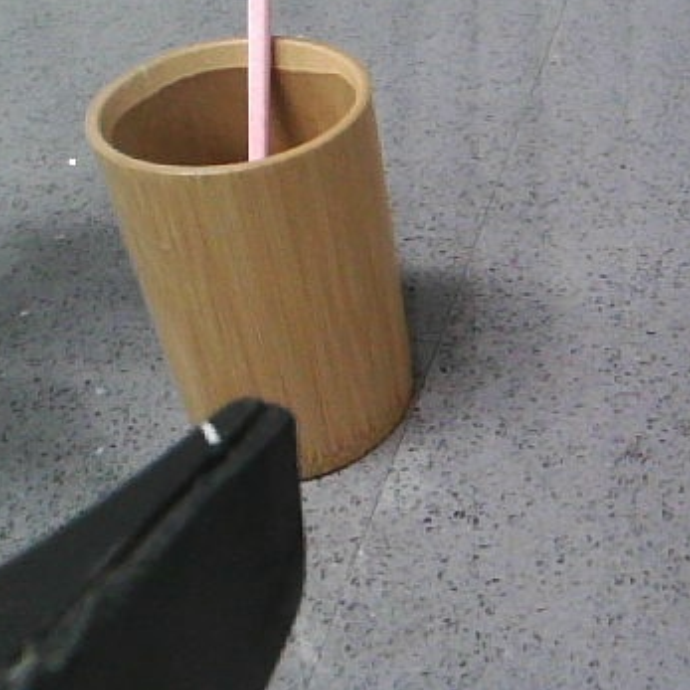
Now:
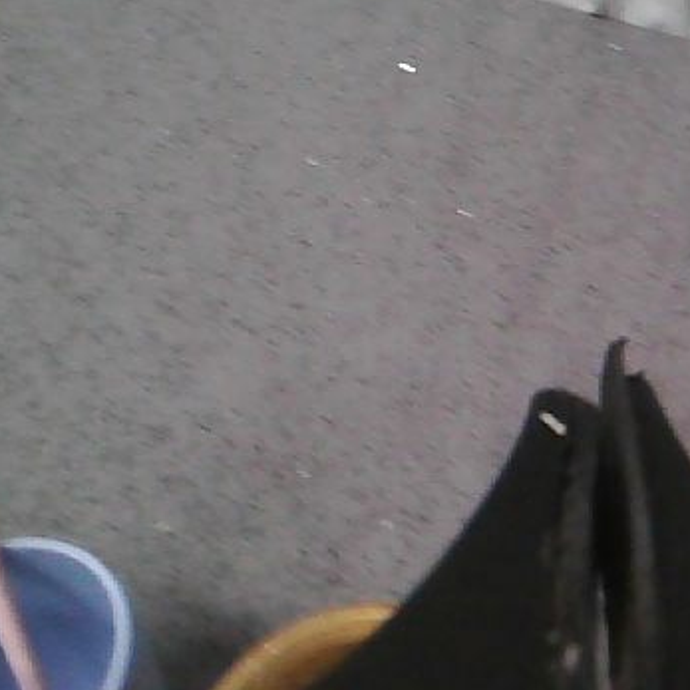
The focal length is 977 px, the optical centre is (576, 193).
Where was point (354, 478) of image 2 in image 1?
hidden
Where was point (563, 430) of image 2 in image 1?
on the gripper
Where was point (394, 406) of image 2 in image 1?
hidden
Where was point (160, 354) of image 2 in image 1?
[19, 148]
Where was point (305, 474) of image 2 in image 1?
hidden
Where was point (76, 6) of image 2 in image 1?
out of view
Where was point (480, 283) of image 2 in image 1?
hidden
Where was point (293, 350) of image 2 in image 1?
hidden
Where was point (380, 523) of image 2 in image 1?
hidden
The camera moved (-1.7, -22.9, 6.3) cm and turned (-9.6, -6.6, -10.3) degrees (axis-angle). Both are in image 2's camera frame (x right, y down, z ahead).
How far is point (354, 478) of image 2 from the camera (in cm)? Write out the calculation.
Match in image 1: hidden, so can't triangulate
Depth by eye ~ 42.0 cm
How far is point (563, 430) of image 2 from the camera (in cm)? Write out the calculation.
Match in image 1: it moves with the camera, so can't triangulate
Depth by eye ~ 9.9 cm
